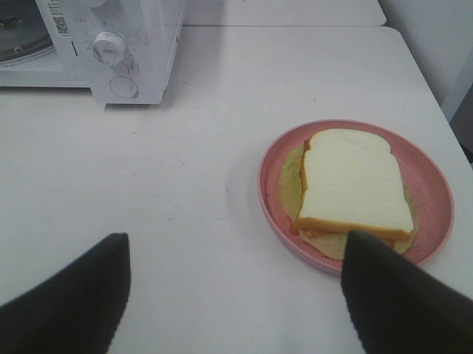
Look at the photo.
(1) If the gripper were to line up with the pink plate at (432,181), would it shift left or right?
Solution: right
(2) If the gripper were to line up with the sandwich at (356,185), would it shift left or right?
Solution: right
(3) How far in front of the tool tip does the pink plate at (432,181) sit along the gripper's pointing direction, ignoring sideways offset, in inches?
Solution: 10.9 inches
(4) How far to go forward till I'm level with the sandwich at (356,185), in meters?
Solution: 0.242 meters
